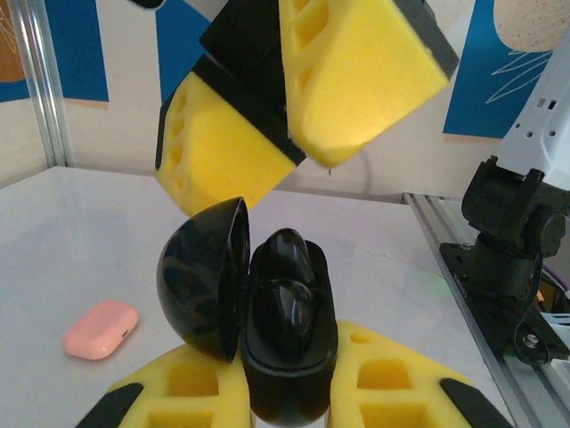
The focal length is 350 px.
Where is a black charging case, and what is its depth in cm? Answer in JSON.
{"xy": [289, 366], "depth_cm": 6.4}
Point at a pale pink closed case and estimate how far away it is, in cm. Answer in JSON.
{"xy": [101, 329], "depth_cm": 29.7}
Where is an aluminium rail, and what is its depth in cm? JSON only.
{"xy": [482, 324], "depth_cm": 35.6}
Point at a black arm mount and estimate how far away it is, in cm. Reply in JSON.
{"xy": [512, 242], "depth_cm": 34.0}
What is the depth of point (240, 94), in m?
0.146
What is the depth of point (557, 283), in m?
0.425
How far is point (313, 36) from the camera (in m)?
0.083
